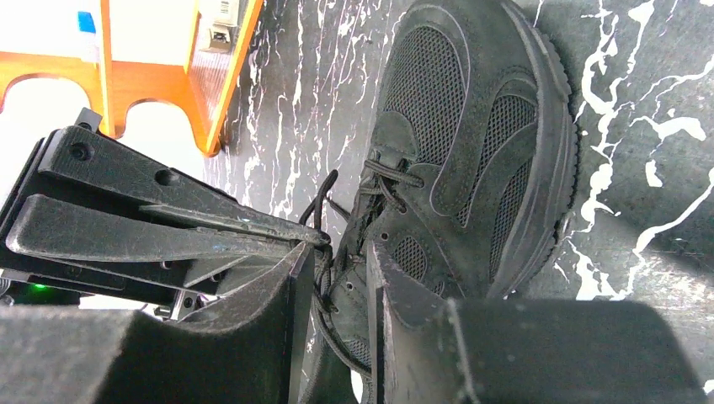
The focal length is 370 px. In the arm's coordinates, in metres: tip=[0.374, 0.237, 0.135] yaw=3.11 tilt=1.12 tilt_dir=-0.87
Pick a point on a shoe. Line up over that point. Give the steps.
Shoe: pixel (462, 201)
Where the gripper would land: (409, 235)
Offset right in the picture ≈ 0.018 m
Offset up in the picture ≈ 0.017 m
Picture right, in the arm's axes = (cos(yaw), sin(yaw)) = (cos(3.11), sin(3.11)) = (-1.000, 0.032)
Picture up, in the arm's axes = (-sin(yaw), cos(yaw)) = (-0.032, -1.000)
Move = offset right × picture right + offset up × picture up = 0.018 × (-1.000, 0.032) + 0.017 × (-0.032, -1.000) = (-0.019, -0.016) m
New position = tip + move = (0.374, 0.237) + (-0.019, -0.016) = (0.355, 0.221) m
Distance to move = √((-0.019)² + (-0.016)²) = 0.025 m
Already lined up (within 0.02 m)? 0.025 ≥ 0.02, so no
